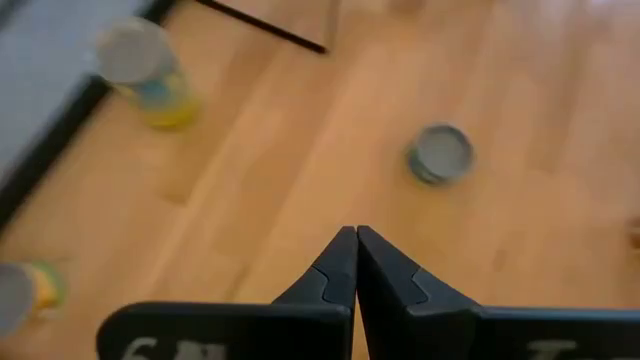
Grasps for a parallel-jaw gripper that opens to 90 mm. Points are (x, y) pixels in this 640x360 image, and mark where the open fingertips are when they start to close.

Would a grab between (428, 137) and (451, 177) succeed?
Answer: No

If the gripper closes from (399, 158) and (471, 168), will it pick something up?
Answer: Yes

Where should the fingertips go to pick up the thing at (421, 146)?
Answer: [[410, 130], [462, 186]]

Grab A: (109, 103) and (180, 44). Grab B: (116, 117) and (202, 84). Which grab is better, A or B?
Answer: A

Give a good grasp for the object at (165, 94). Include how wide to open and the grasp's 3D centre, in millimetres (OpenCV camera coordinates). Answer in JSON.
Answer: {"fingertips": [[102, 94], [185, 50]], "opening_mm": 88, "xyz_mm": [-173, -108, 312]}

